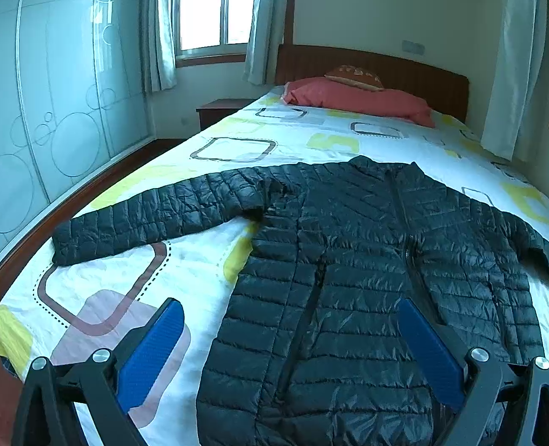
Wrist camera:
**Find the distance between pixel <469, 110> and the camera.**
about 139.6 cm

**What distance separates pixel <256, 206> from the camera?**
about 48.6 cm

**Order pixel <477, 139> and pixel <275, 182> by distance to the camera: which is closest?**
pixel <275, 182>

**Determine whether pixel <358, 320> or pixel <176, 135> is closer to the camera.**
pixel <358, 320>

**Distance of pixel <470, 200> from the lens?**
about 53.2 cm

